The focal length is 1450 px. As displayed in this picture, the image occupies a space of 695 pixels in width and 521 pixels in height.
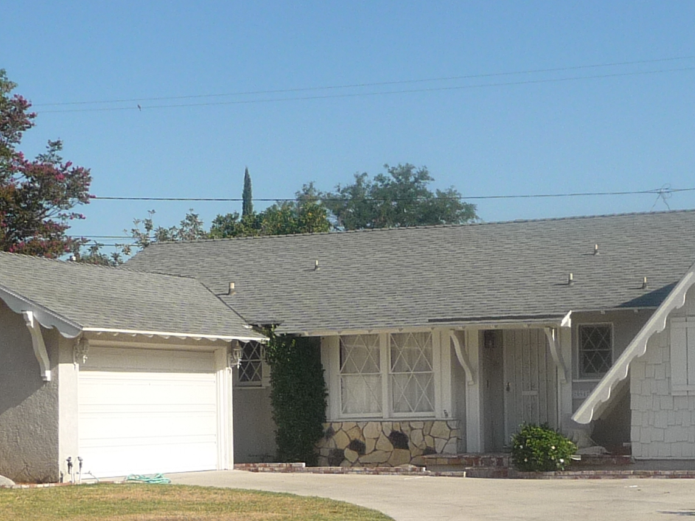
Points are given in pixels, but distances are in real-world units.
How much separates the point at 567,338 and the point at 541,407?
1.51 meters

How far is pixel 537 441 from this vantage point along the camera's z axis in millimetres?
23800

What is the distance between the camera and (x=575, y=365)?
26.6 metres

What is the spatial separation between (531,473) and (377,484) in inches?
111

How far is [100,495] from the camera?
2076 cm

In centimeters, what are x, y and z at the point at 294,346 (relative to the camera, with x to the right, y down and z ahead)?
(-102, 167, 2783)

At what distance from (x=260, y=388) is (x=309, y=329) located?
2085mm

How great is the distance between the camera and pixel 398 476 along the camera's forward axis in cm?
2463

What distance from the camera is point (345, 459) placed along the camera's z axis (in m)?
27.6

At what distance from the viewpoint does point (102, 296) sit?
1001 inches

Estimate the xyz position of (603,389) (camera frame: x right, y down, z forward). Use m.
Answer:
(4.20, 2.13, 23.67)

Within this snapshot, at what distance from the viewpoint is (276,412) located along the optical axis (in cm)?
2790

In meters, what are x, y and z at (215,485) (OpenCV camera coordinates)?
(-2.13, 3.64, 23.28)

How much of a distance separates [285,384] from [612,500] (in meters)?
9.82

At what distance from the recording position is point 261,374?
29.0 m

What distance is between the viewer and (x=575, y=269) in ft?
91.9

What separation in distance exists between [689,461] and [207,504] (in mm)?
8675
